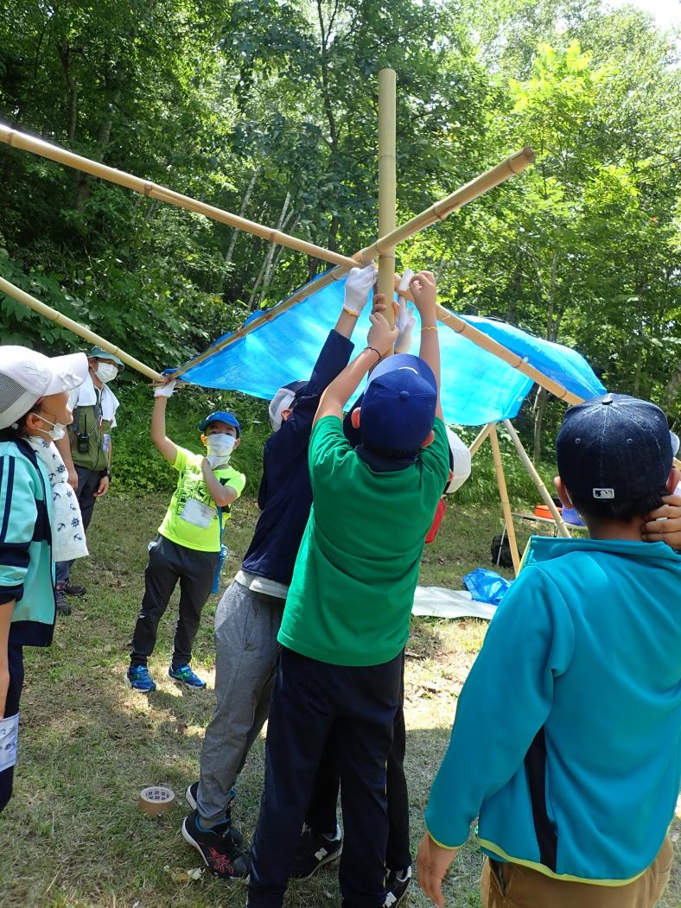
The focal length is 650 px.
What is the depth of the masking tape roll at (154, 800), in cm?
275.2
